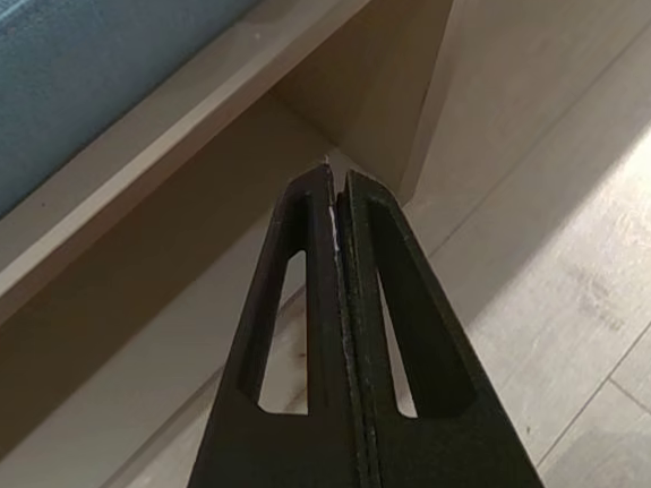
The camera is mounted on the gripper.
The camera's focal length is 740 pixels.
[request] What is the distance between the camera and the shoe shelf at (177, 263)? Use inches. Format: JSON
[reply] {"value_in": 25.5}
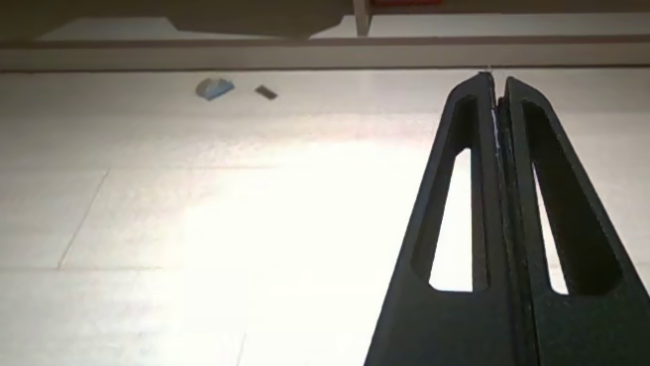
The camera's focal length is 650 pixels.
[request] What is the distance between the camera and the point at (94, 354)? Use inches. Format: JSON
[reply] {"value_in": 35.0}
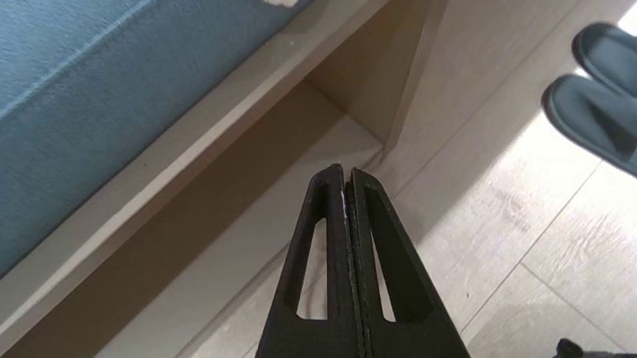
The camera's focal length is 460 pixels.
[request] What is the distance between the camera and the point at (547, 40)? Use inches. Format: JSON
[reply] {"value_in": 31.7}
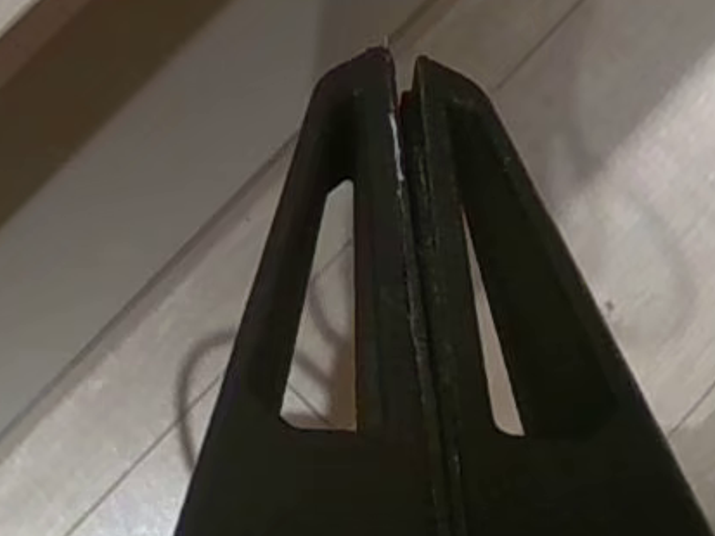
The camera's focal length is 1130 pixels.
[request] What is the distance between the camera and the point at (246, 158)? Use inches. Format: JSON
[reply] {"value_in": 22.0}
